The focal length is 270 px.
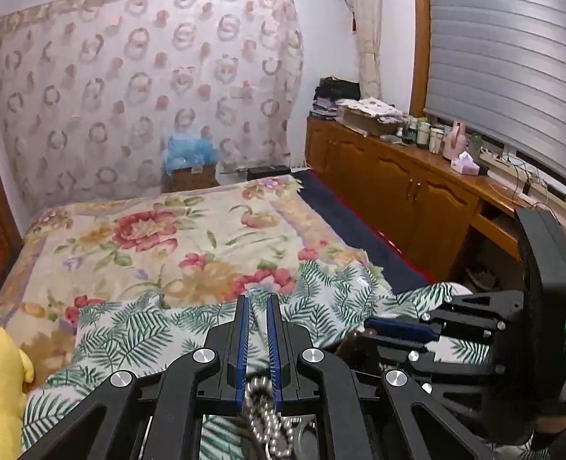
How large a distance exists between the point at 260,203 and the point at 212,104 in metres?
1.025

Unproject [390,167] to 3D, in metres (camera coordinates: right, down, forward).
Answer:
(0.647, -0.369, 1.490)

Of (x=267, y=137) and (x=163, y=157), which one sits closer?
(x=163, y=157)

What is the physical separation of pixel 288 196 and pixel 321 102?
1.159 m

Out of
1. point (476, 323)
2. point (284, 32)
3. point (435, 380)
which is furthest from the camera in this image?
point (284, 32)

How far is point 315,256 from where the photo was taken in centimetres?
89.9

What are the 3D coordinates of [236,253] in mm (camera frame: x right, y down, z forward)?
(-152, 77, 879)

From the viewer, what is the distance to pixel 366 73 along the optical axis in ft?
5.762

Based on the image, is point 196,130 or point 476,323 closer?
point 476,323

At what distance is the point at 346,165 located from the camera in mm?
1838

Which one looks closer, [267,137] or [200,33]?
[200,33]

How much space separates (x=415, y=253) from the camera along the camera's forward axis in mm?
1437

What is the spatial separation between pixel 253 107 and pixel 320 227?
124.3cm

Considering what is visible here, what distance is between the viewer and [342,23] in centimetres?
174.9

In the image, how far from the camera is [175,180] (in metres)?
1.660

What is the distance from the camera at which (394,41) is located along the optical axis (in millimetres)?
1547

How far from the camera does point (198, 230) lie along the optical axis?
3.258 feet

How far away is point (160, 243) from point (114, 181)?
1135 millimetres

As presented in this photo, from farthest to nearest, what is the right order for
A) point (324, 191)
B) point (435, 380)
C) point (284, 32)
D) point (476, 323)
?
point (284, 32), point (324, 191), point (476, 323), point (435, 380)

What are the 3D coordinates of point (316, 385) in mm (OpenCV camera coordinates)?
(11, 47, 71)

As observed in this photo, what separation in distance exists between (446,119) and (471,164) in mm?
555

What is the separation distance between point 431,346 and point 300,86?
82.58 inches

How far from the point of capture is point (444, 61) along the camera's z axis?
52.26 inches
